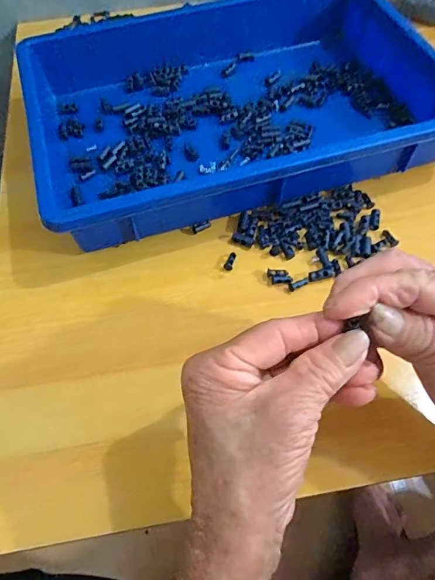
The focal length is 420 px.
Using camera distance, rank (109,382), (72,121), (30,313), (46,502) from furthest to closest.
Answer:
1. (72,121)
2. (30,313)
3. (109,382)
4. (46,502)

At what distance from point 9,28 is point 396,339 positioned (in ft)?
1.992

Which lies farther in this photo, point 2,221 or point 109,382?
point 2,221

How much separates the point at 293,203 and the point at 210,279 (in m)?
0.104

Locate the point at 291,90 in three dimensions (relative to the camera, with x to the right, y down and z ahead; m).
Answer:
(0.077, -0.209, 0.450)

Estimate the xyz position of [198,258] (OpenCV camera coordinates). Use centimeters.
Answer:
(-1.6, -2.6, 35.1)

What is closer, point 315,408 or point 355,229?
point 315,408

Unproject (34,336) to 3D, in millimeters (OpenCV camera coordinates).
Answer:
(-139, 36, 318)

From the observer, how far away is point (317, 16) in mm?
469

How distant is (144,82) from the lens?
460 millimetres

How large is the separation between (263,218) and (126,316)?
14.4 centimetres

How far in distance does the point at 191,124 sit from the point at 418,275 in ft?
0.977

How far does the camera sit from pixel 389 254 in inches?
8.88

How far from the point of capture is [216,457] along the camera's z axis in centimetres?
18.1

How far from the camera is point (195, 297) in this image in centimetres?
33.1

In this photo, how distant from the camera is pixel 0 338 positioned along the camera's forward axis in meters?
0.315

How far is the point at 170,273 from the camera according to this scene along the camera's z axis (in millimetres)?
343

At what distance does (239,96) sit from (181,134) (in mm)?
79

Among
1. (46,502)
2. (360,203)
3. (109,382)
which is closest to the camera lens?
(46,502)

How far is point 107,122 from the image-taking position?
1.413ft

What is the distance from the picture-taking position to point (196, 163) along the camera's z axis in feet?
1.305

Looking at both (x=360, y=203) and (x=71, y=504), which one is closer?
(x=71, y=504)

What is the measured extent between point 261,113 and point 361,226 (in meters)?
0.162
